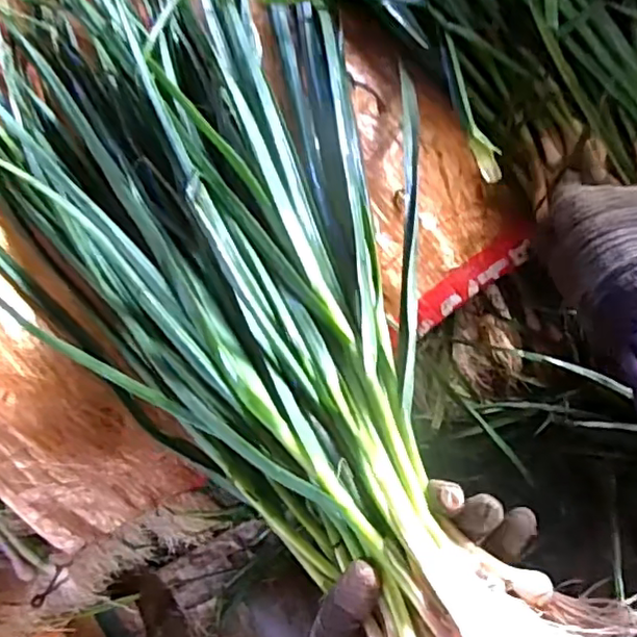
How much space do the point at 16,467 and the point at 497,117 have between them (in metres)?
0.429

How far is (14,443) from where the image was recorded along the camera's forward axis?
440 mm

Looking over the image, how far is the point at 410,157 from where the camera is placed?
0.437m

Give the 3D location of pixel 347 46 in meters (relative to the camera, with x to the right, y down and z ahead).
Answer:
(0.027, -0.199, 0.531)

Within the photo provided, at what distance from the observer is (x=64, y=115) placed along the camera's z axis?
1.691 ft

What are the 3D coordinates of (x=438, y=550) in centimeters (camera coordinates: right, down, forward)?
(6.1, 11.8, 30.1)

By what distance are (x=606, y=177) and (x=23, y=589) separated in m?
0.555

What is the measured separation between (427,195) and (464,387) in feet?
0.489

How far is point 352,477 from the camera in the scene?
0.332 m

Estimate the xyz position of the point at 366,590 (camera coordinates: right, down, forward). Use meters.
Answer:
(0.024, 0.134, 0.292)

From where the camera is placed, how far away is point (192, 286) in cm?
40.1

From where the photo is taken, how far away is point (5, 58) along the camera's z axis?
54.2 centimetres

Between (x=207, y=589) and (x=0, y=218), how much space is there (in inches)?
18.42

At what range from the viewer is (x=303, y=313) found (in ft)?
1.242

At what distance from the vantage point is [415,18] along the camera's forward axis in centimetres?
51.6

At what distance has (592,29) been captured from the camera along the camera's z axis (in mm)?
474

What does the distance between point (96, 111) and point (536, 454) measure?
0.466m

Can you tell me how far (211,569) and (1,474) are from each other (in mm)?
355
